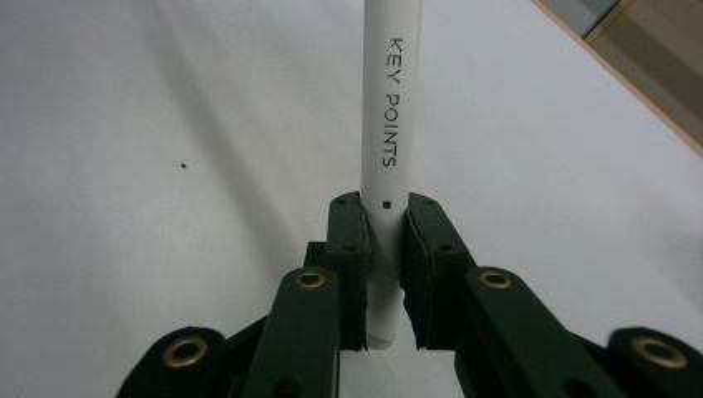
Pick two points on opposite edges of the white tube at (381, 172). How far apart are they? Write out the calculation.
Actual size ≈ 1.0 cm
Edges: (361, 172), (408, 174)
Size in pixels = √((408 - 361)² + (174 - 172)²) = 47 px
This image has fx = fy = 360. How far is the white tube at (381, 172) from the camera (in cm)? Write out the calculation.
Distance = focal length · actual size / size in pixels = 360 · 1.0 / 47 = 7.7 cm
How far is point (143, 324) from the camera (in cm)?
10.7
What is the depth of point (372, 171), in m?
0.077
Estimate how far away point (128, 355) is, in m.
0.101
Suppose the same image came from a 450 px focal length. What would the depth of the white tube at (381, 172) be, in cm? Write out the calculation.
Distance = focal length · actual size / size in pixels = 450 · 1.0 / 47 = 9.6 cm
